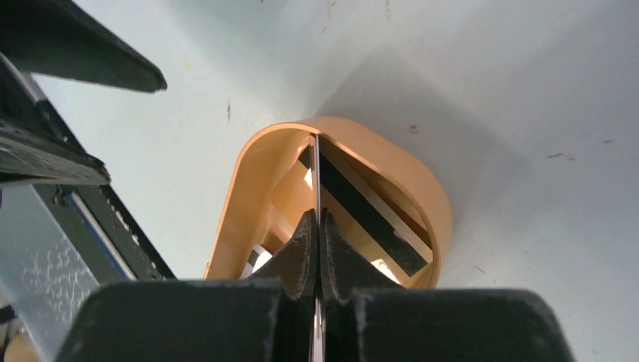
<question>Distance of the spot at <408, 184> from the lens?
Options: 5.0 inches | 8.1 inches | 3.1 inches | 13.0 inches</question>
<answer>5.0 inches</answer>
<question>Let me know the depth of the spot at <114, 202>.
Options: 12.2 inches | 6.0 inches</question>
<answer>12.2 inches</answer>
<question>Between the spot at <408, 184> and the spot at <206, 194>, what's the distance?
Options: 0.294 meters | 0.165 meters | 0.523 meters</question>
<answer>0.165 meters</answer>
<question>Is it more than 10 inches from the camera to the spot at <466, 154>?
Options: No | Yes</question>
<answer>No</answer>
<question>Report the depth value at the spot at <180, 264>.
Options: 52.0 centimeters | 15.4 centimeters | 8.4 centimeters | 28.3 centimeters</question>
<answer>28.3 centimeters</answer>
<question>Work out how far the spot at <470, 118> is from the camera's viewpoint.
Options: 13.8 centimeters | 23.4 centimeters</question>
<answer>13.8 centimeters</answer>
